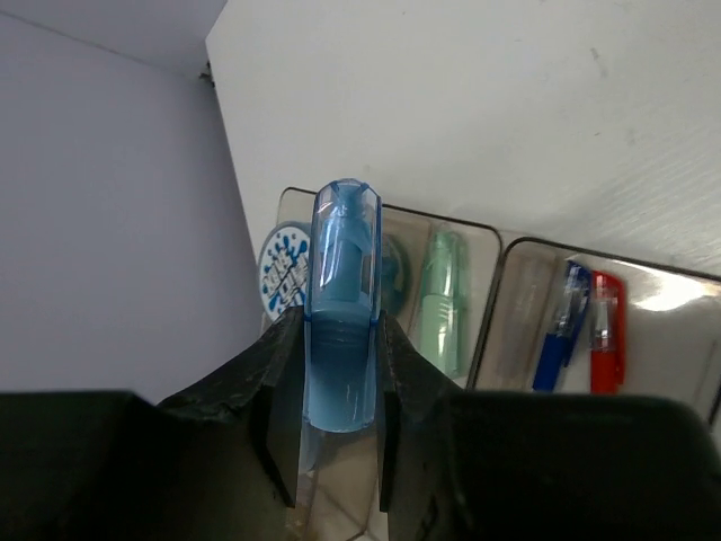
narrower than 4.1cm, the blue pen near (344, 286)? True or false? true
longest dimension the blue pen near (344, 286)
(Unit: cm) Maybe 8.3cm.
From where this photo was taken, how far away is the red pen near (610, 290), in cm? Somewhere near 19.5cm.
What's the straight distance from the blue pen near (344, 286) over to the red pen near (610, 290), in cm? 13.1cm
